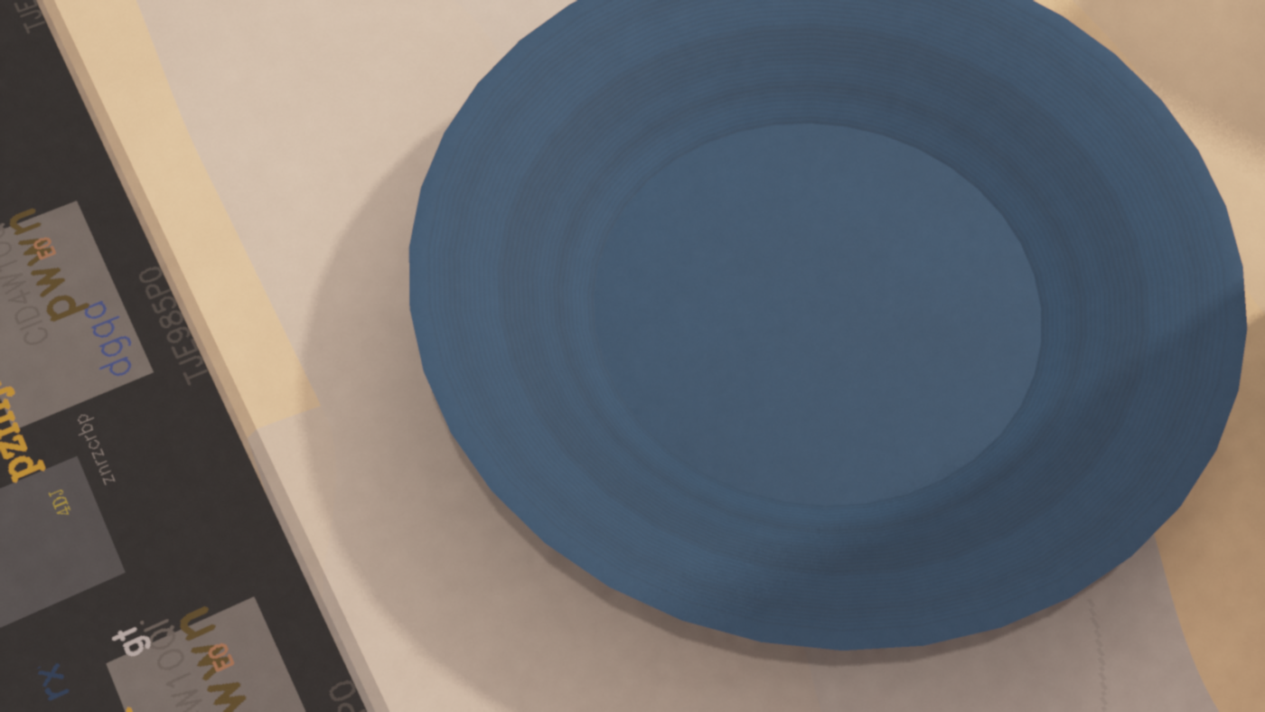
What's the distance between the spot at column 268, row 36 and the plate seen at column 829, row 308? 12.4 cm
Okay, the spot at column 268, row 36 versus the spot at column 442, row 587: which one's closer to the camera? The spot at column 442, row 587
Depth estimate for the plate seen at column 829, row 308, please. 32.8 cm
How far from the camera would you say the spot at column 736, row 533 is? 30.0 cm
